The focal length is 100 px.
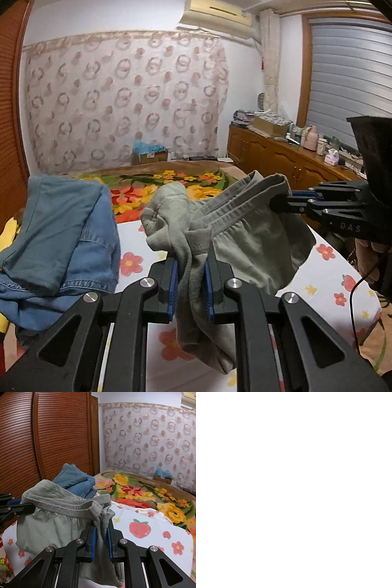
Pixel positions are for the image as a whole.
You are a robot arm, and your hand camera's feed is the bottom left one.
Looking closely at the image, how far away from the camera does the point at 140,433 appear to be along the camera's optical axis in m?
1.49

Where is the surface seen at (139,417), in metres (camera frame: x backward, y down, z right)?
(-1.337, -1.336, 0.724)

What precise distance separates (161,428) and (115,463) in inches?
47.55

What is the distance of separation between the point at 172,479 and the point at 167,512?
1.15 metres

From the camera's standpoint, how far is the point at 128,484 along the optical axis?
3.454ft

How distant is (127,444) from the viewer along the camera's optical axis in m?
1.74

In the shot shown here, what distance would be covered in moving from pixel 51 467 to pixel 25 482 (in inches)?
11.76

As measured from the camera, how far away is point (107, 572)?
0.09m

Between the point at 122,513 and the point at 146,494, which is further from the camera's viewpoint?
the point at 146,494

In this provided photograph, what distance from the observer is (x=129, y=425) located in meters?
1.53

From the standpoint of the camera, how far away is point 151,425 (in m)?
1.29

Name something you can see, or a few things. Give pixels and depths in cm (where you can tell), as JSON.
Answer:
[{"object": "white strawberry-print sheet", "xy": [150, 532], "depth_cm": 24.5}, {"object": "floral blanket", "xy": [142, 492], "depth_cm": 92.8}, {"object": "pants", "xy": [50, 525], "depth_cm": 14.8}, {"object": "slatted wooden wardrobe", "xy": [13, 435]}]

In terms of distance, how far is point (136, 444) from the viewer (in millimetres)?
1634

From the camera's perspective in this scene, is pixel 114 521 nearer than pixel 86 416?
Yes

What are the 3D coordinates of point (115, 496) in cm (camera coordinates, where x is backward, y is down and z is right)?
(-87.7, 5.6, 15.0)

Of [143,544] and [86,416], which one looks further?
[86,416]

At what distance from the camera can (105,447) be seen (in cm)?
205.4

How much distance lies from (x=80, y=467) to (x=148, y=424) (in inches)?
55.10
